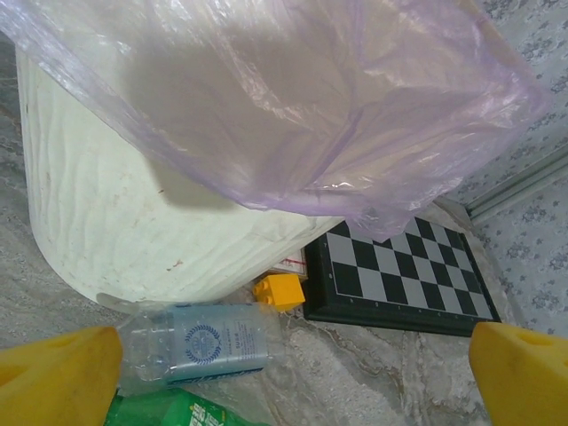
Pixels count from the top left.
**Question:** If the camera wanted to lean toward the black-and-white checkerboard located at x=417, y=280, which way would it lean, left or right?
A. left B. right
**Answer:** B

**Question:** If the blue-capped bottle located at x=178, y=345 tows the small yellow cube located at x=279, y=290 behind it, which way is the pair heading in the image, left or right?
A. left B. right
**Answer:** A

**Question:** If the small yellow cube located at x=279, y=290 were exchanged with the blue-capped bottle located at x=178, y=345, would the small yellow cube located at x=279, y=290 have to travel leftward in the camera's view?
A. no B. yes
**Answer:** B

**Question:** Of the right or left border of the picture, which does the black-and-white checkerboard located at x=417, y=280 sit nearer to?
A. left B. right
**Answer:** B

